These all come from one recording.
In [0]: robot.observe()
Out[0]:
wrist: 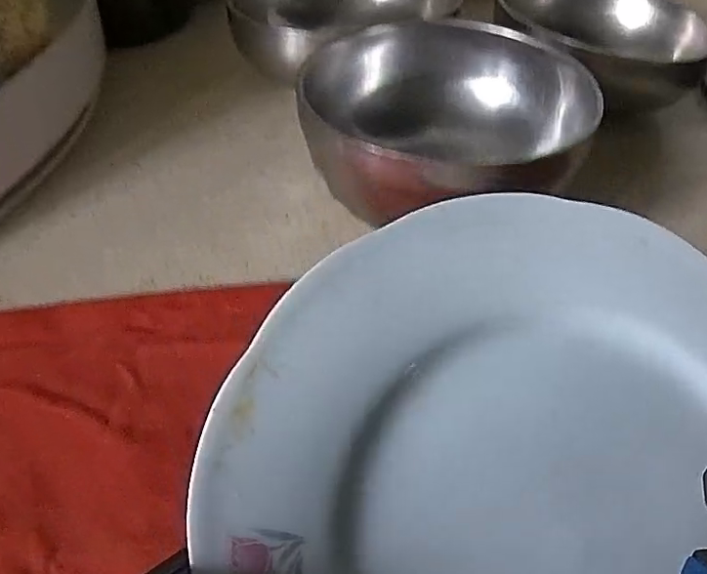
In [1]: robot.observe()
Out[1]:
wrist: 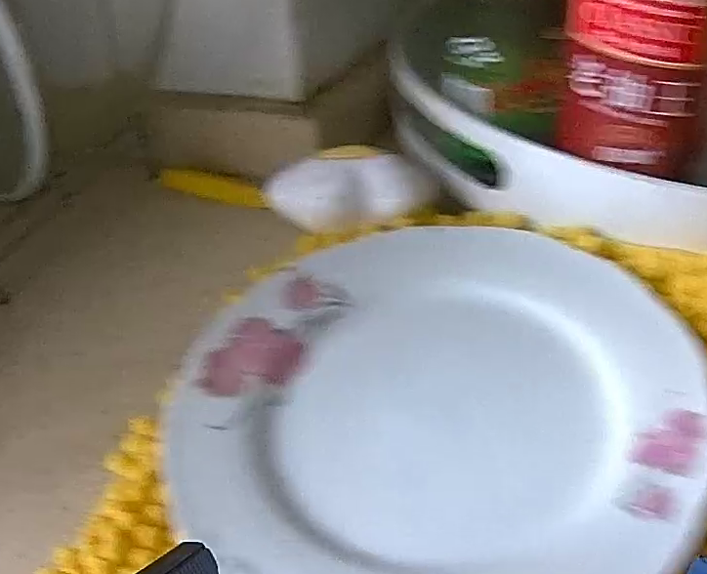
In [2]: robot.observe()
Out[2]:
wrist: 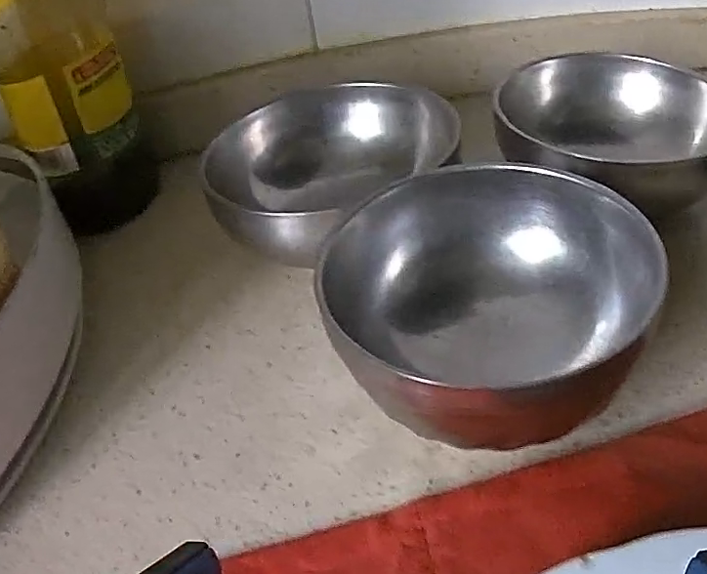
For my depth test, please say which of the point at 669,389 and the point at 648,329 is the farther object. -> point at 669,389
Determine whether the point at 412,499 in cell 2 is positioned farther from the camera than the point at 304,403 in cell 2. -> no
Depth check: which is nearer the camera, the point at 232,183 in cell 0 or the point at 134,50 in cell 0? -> point at 232,183 in cell 0
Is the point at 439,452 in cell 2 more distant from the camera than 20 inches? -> no
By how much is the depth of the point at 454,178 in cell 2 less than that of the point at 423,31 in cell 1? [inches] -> 5.1
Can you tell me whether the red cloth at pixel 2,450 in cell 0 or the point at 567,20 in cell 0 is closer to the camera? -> red cloth at pixel 2,450 in cell 0
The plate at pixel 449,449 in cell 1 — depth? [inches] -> 8.7
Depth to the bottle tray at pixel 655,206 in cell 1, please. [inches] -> 10.0
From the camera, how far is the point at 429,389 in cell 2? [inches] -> 7.6
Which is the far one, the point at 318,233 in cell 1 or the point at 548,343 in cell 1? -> point at 318,233 in cell 1
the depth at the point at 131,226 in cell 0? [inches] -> 11.6
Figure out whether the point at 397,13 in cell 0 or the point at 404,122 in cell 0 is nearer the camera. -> point at 404,122 in cell 0
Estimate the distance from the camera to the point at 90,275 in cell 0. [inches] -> 10.8
